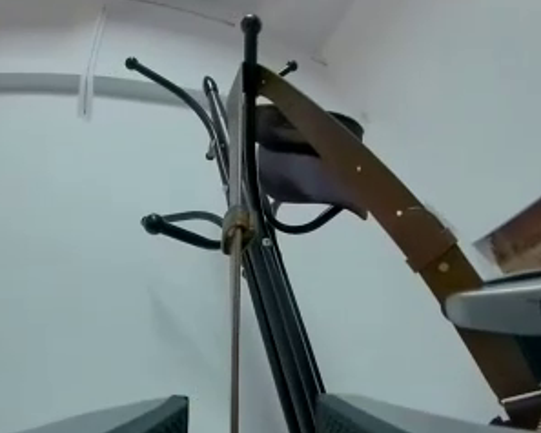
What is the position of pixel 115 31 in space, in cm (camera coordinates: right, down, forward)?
(-70.3, -90.0, 110.5)

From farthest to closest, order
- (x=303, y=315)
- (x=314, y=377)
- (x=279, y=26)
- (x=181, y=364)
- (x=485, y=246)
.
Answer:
(x=279, y=26)
(x=485, y=246)
(x=303, y=315)
(x=181, y=364)
(x=314, y=377)

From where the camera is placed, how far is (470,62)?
1227 millimetres

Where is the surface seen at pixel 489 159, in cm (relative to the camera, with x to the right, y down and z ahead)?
(102.0, -30.4, 112.7)

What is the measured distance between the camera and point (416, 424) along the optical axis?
55mm

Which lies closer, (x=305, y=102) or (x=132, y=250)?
(x=305, y=102)

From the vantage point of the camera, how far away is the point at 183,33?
137.3 centimetres

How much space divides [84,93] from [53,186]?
0.387 meters

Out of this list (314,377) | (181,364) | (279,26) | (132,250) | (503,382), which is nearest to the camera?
(503,382)

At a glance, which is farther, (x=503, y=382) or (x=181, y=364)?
(x=181, y=364)

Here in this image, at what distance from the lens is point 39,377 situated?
0.325 m

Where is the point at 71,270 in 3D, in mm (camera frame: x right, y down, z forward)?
(-403, 97, 474)

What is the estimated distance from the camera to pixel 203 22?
63.19 inches

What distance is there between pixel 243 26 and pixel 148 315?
1.642 ft

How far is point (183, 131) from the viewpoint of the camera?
2.988ft

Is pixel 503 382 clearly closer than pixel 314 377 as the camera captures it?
Yes

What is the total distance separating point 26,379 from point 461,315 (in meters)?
0.602

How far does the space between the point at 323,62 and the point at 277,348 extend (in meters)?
2.372

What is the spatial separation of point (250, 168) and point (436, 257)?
0.221 meters

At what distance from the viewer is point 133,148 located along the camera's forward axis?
2.502 feet

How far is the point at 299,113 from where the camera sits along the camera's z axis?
20.9 cm

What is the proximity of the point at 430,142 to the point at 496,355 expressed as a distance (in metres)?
1.485

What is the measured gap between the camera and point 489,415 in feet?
2.411
